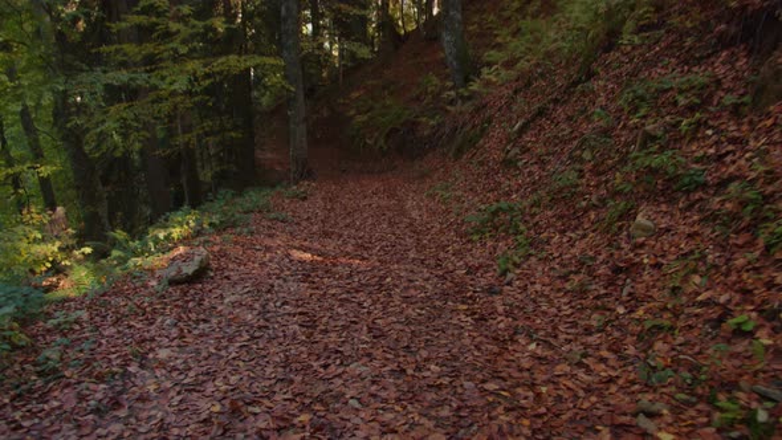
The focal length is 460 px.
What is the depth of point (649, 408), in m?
3.508
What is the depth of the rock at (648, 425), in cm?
339.1
